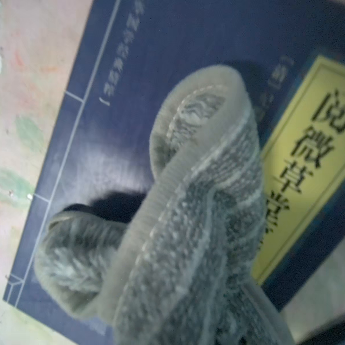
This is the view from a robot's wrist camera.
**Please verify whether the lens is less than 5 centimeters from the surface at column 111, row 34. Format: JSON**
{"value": false}

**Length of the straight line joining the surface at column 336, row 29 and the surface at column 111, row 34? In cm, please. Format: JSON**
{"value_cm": 8.9}

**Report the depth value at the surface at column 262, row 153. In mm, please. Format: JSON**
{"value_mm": 84}

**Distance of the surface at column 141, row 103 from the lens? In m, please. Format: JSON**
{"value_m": 0.088}

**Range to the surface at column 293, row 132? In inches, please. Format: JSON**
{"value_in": 3.2}

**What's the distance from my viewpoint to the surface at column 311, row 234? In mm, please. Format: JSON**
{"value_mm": 92}

